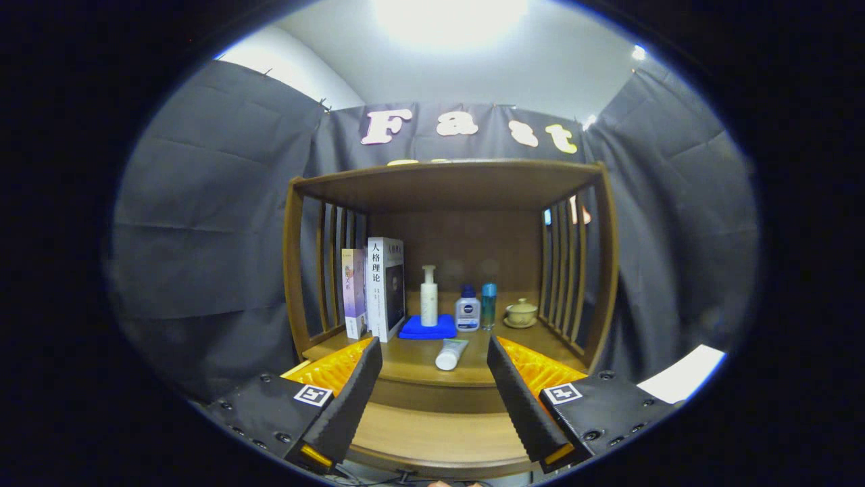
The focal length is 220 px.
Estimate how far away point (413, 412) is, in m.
0.314
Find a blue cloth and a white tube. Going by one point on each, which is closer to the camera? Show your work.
Blue cloth: pixel (415, 332), depth ~ 47.5 cm
White tube: pixel (455, 345), depth ~ 39.0 cm
Comparison: 39.0 < 47.5
Closer: white tube
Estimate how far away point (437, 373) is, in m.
0.321
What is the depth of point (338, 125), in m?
1.048
